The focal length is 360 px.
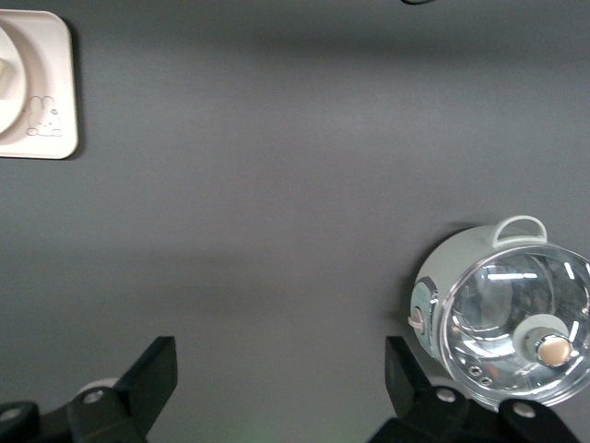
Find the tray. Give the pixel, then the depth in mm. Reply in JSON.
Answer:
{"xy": [55, 88], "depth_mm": 566}

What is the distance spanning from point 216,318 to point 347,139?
0.383 meters

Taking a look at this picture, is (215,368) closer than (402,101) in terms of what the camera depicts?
No

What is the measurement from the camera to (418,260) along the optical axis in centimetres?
60.6

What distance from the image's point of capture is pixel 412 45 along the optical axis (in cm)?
54.5

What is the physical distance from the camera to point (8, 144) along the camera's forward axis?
58.4cm

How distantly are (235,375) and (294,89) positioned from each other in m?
0.511

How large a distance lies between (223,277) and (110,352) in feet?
0.857

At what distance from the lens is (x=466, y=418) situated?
0.096 metres

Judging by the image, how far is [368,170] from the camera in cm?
58.0

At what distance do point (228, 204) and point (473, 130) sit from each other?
41.4cm

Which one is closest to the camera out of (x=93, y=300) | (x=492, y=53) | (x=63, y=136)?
(x=492, y=53)

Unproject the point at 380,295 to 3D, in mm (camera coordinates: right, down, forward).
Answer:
(144, 126, 619)

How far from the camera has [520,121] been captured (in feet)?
1.838

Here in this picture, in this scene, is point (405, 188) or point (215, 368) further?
point (215, 368)

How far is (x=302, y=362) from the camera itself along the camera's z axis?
64.6 centimetres

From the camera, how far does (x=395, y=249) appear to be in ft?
1.979

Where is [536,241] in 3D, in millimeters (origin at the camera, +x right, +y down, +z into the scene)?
(326, 25, 481)
